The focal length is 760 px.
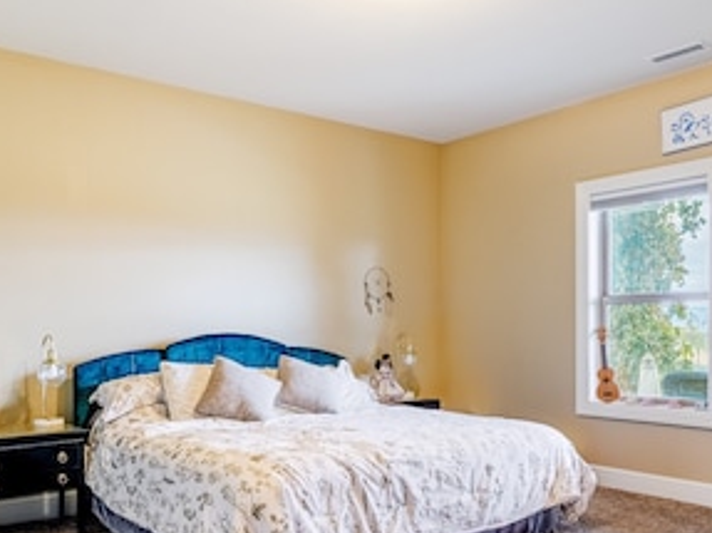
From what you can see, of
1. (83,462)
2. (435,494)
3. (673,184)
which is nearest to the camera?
(435,494)

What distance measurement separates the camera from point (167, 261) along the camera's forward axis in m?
4.95

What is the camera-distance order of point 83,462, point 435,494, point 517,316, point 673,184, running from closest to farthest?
point 435,494 → point 83,462 → point 673,184 → point 517,316

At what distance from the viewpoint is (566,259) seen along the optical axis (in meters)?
5.33

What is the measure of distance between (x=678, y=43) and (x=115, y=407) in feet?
12.2

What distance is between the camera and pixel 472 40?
4.24 metres

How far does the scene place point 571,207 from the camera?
532cm

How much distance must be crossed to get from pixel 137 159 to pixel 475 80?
2.20m

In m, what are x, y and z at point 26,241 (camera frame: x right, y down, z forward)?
(-1.89, -0.13, 4.45)

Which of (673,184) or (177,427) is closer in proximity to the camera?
(177,427)

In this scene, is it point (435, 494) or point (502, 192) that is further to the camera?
point (502, 192)

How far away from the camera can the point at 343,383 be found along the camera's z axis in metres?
4.90

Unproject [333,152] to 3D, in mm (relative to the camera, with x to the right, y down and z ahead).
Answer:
(-159, -852, 5831)

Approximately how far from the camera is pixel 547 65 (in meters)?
4.60

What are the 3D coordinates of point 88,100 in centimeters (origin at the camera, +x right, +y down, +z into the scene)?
(-162, -99, 474)

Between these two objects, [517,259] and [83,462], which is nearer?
[83,462]

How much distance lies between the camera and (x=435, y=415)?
4.53 m

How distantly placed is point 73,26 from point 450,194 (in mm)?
3272

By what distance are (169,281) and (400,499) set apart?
7.83 ft

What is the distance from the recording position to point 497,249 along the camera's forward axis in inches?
232

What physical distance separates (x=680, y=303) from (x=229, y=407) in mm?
2902

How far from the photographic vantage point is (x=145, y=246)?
4873 mm

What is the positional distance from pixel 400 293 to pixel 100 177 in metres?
2.49
